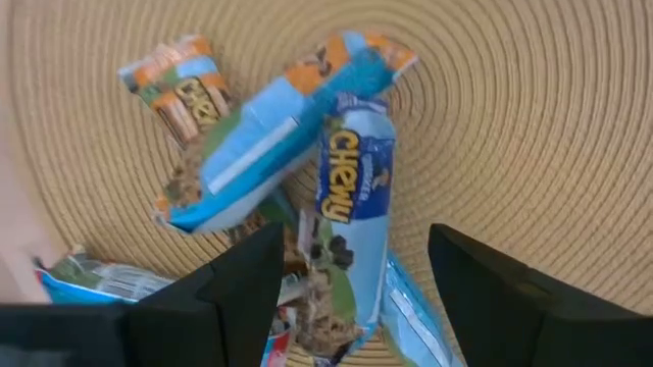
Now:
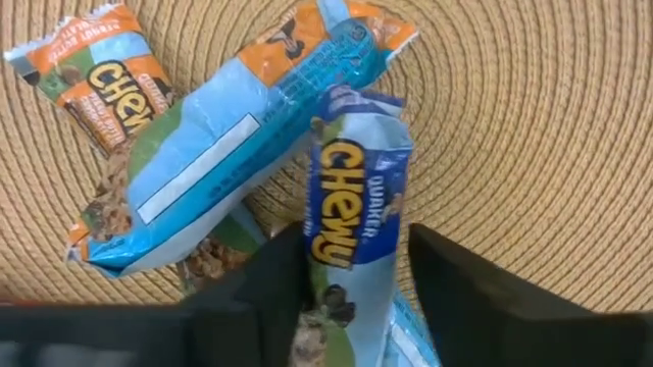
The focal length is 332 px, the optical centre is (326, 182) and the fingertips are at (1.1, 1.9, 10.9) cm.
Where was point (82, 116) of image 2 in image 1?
[168, 117]
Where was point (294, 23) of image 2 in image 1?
[325, 51]
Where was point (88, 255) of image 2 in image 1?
[169, 218]
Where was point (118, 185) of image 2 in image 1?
[193, 166]
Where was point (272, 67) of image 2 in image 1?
[308, 82]
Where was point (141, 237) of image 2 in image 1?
[208, 205]
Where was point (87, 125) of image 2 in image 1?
[171, 124]
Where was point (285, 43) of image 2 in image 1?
[318, 65]
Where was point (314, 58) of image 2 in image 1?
[339, 76]
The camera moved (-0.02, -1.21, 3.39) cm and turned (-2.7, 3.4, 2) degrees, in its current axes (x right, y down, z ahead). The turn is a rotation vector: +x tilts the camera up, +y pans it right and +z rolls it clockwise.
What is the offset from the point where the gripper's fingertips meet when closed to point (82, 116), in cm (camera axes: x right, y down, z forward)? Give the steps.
Match in image 1: (168, 117)
Lens distortion: small
Without the rotation = (168, 117) rotated by (2.7, -3.4, -2) degrees = (139, 104)
Shift in x = 139 - 82 = 57 px
Pixels from centre = 139 - 326 = -187 px
Depth = (focal length · move right - pixels from centre · move ahead) / shift = (332 · (-0.02) - (-187) · 3.39) / 57 = (-6.64 - (-633.93)) / 57 = 627.29 / 57 = 11.0 cm
Right of the camera = (x - centre x) · depth / focal length = (82 - 326) · 11.0 / 332 = -8.1 cm
Down from the camera = (y - centre y) · depth / focal length = (116 - 182) · 11.0 / 332 = -2.2 cm
From the fingertips = (right, down, depth) - fingertips = (-8.1, -2.2, 11.0) - (1.1, 1.9, 10.9) = (-9.2, -4.1, 0.1) cm
Would the fingertips close on that exact spot? no
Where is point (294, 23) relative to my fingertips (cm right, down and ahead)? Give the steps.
Match in image 1: (325, 51)
Lens distortion: small
Without the rotation = (325, 51) rotated by (2.7, -3.4, -2) degrees = (300, 33)
Shift in y = 33 - 23 = 10 px
Pixels from centre = 33 - 182 = -149 px
Depth = (focal length · move down - pixels from centre · move ahead) / shift = (332 · (-1.21) - (-149) · 3.39) / 10 = (-401.72 - (-505.11)) / 10 = 103.39 / 10 = 10.3 cm
Right of the camera = (x - centre x) · depth / focal length = (294 - 326) · 10.3 / 332 = -1.0 cm
Down from the camera = (y - centre y) · depth / focal length = (23 - 182) · 10.3 / 332 = -4.9 cm
From the fingertips = (right, down, depth) - fingertips = (-1.0, -4.9, 10.3) - (1.1, 1.9, 10.9) = (-2.1, -6.8, -0.6) cm
Would the fingertips close on that exact spot? no
